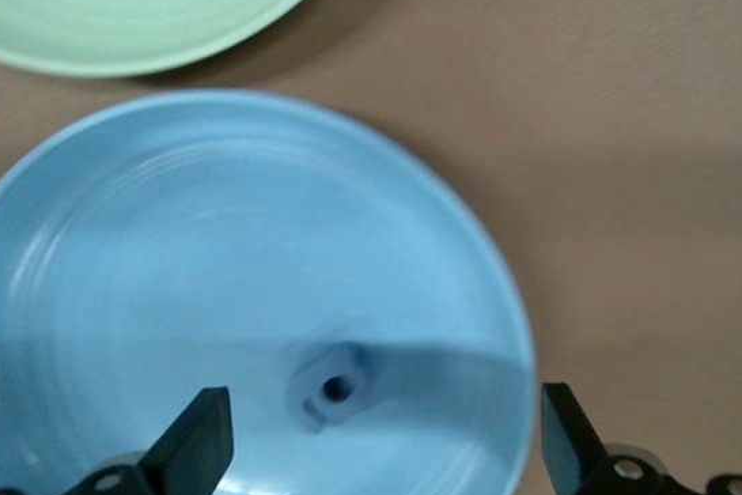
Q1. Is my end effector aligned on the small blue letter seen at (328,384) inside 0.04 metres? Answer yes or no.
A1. yes

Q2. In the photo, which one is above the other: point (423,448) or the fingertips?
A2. the fingertips

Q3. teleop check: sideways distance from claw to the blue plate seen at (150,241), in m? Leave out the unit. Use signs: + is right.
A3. -0.09

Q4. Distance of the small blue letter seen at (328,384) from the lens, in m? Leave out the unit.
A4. 0.19

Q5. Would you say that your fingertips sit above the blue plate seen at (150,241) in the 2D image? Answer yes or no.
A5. no

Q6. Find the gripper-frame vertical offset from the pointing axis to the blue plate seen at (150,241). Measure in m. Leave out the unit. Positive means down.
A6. -0.04

